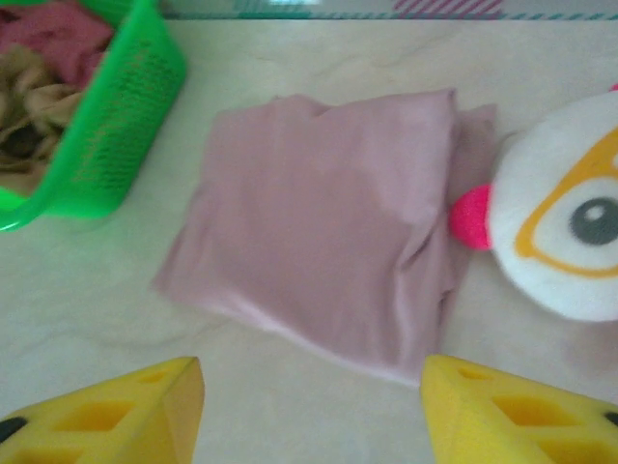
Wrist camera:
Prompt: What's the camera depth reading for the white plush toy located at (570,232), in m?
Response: 0.176 metres.

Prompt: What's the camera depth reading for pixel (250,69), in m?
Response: 0.368 metres.

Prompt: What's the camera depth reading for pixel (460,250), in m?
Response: 0.249 metres.

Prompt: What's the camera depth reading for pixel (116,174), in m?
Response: 0.354 metres.

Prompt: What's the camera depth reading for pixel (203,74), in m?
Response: 0.390 metres.

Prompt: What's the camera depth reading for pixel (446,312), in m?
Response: 0.250 metres.

